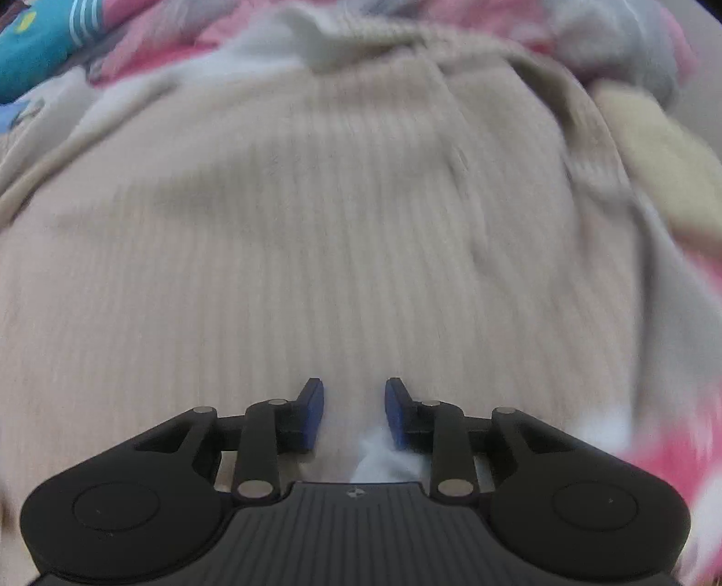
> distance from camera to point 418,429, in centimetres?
Seen from the camera, point 418,429 lies at a depth of 10.0 cm.
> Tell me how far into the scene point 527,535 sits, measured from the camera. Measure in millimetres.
The camera is separated from point 527,535 by 40 mm.
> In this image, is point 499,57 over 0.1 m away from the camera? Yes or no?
yes
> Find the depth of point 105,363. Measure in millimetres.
The depth of point 105,363 is 158 mm.
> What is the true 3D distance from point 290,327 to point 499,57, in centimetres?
The straight-line distance between point 290,327 and point 499,57 is 28.8 cm.
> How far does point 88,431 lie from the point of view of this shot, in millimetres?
The distance between the lens and point 88,431 is 136 mm.
